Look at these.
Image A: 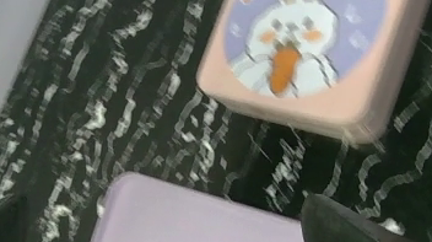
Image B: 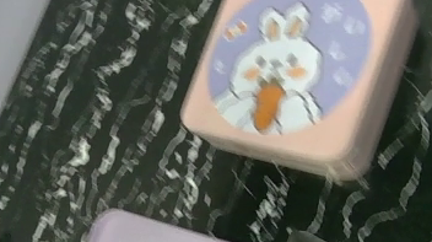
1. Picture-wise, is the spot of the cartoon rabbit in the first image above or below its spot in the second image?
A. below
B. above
B
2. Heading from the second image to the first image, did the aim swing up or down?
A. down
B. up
A
